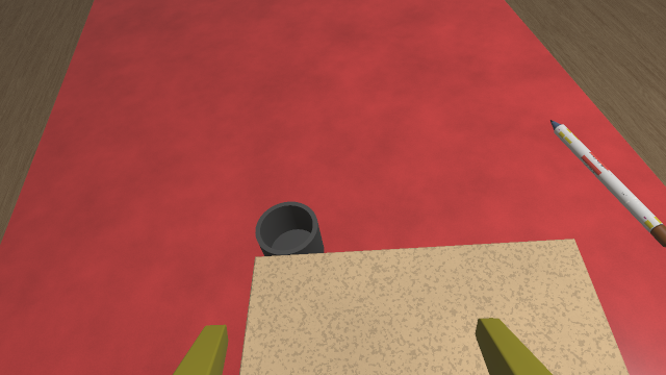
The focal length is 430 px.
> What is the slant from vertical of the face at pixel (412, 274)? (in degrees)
90°
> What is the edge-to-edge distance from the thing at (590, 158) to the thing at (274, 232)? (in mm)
210 millimeters
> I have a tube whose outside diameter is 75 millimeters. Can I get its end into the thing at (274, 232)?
No
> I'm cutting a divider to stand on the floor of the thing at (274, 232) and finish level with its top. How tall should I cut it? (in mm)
30 millimeters
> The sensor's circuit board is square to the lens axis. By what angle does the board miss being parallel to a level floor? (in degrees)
39°
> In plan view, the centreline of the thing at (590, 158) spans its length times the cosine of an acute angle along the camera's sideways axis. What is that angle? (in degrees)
73°
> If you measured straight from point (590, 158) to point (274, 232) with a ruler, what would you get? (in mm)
246 millimeters
